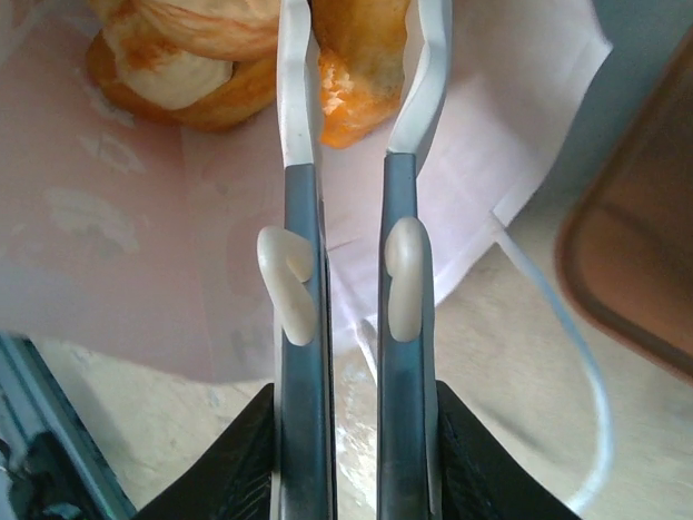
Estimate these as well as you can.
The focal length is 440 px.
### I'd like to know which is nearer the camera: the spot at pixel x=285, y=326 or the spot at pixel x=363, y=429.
spot at pixel x=285, y=326

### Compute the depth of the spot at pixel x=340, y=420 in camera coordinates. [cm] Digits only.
24

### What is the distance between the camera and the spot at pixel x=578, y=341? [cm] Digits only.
19

